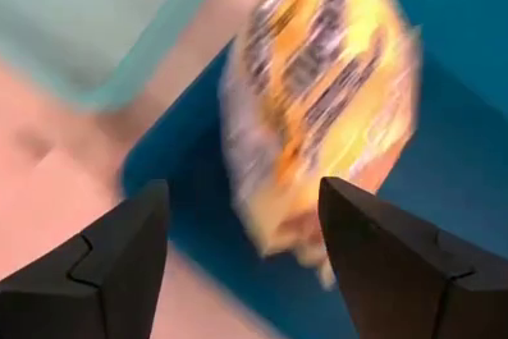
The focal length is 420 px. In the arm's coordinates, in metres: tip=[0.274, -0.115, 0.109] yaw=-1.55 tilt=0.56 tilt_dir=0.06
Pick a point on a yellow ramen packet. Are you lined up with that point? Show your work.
Yellow ramen packet: at (320, 77)
Going straight down, the gripper lands at: (244, 204)
Offset right in the image ≈ 0.027 m
Offset up in the image ≈ 0.045 m
Image right, in the arm's axes = (cos(yaw), sin(yaw)) = (cos(-1.55), sin(-1.55)) = (0.021, -1.000)
Image up, in the arm's axes = (-sin(yaw), cos(yaw)) = (1.000, 0.021)
Move = offset right · image right + offset up · image up = 0.027 · (0.021, -1.000) + 0.045 · (1.000, 0.021) = (0.046, -0.026) m
Target = tip + move = (0.274, -0.115) + (0.046, -0.026) = (0.320, -0.141) m
Length of the move = √(0.046² + (-0.026)²) = 0.053 m
Lined up (within 0.02 m)? 0.053 ≥ 0.02, so no
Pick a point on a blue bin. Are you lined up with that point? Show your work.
Blue bin: at (507, 173)
Going straight down, the gripper lands at: (244, 204)
Offset right in the image ≈ 0.154 m
Offset up in the image ≈ 0.019 m
Image right, in the arm's axes = (cos(yaw), sin(yaw)) = (cos(-1.55), sin(-1.55)) = (0.021, -1.000)
Image up, in the arm's axes = (-sin(yaw), cos(yaw)) = (1.000, 0.021)
Move = offset right · image right + offset up · image up = 0.154 · (0.021, -1.000) + 0.019 · (1.000, 0.021) = (0.022, -0.154) m
Target = tip + move = (0.274, -0.115) + (0.022, -0.154) = (0.296, -0.269) m
Length of the move = √(0.022² + (-0.154)²) = 0.156 m
Lined up (within 0.02 m)? 0.156 ≥ 0.02, so no
